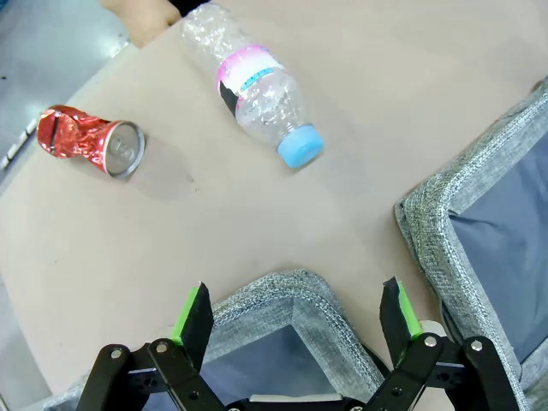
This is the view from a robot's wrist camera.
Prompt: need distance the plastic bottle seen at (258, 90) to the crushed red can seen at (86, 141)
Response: Around 0.155m.

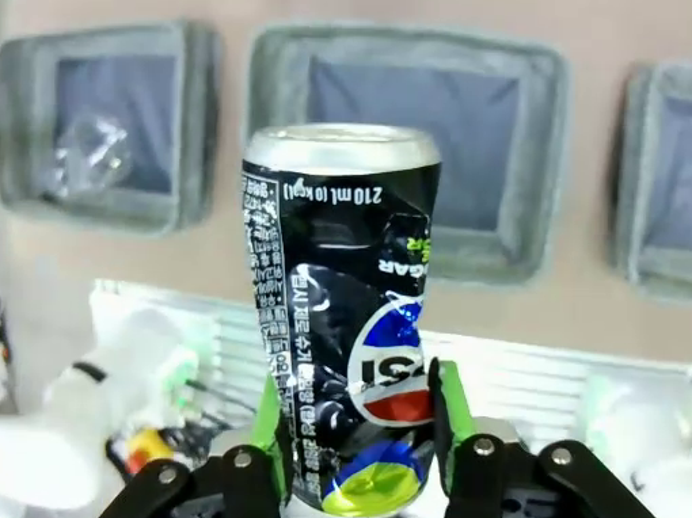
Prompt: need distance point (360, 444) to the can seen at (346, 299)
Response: Around 0.040m.

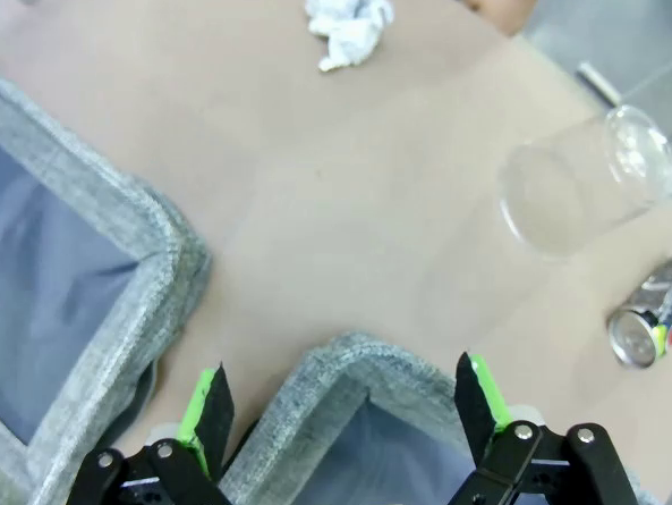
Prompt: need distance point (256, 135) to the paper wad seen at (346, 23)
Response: Around 0.099m.

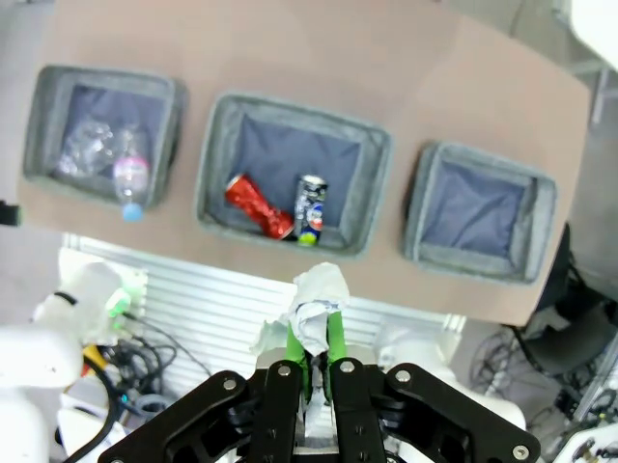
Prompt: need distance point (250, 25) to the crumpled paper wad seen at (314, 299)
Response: Around 0.576m.

